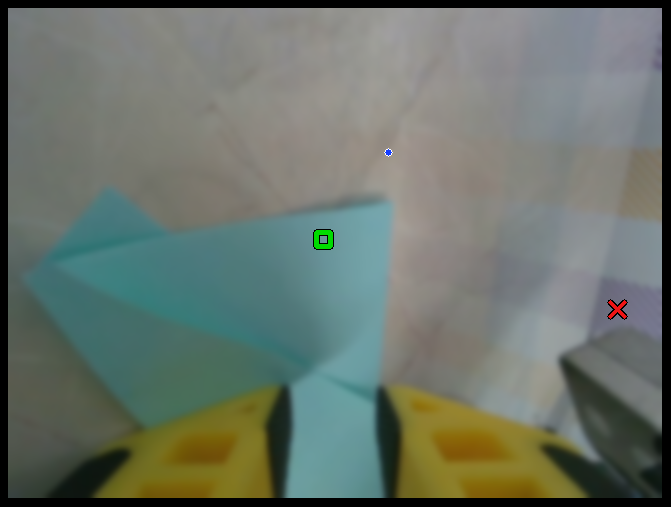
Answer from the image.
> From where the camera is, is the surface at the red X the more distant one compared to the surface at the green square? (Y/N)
Y.
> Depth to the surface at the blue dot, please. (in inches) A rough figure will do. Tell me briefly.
Approximately 4 inches.
